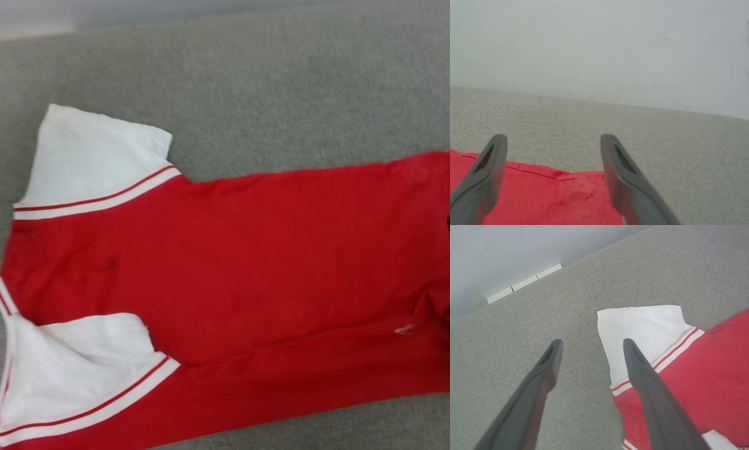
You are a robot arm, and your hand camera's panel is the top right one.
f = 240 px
Let me know the depth of the pale wall at (552, 29). Measure in cm.
=> 53.9 cm.
What depth would a depth sensor at the camera report for the point at (671, 46) in cm?
=> 55.8 cm.
Can you tell if the point at (731, 9) is closer to the camera than the point at (745, 192)? Reply YES or NO.
=> NO.
What distance separates the point at (564, 120) from the camera in cm?
=> 34.4 cm.
Distance from camera: which is greater, the point at (692, 210) or the point at (536, 104)?
=> The point at (536, 104).
Tell me the distance from the camera to the point at (467, 47). Measure in cm.
=> 56.2 cm.
Determine the distance from the point at (692, 210) to the pale wall at (552, 29). Measure in cm.
=> 45.5 cm.
